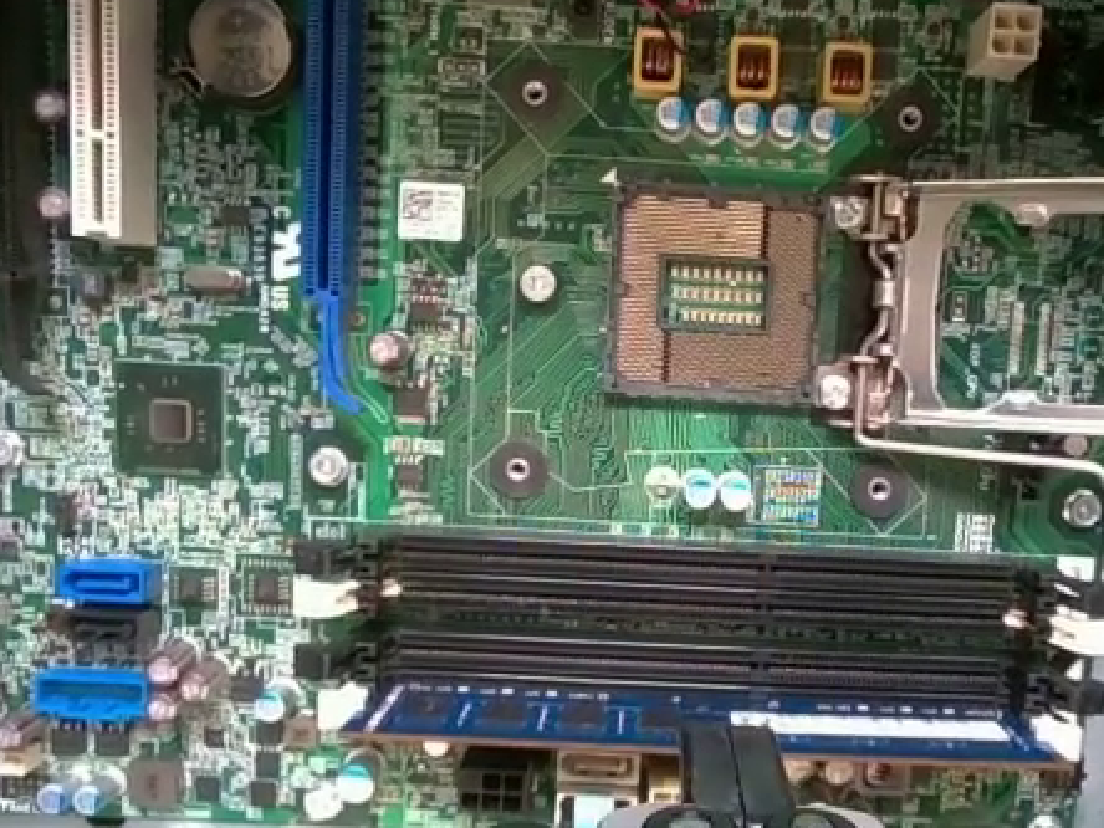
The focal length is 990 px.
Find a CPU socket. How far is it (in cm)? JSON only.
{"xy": [719, 289], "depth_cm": 20.0}
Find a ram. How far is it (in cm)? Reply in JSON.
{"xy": [510, 717], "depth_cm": 19.1}
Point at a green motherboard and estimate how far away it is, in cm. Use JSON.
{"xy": [510, 414], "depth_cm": 20.3}
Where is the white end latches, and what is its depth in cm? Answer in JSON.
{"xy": [1072, 617], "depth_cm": 19.5}
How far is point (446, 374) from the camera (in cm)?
20.2
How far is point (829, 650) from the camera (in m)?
0.205
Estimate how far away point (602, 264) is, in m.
0.200
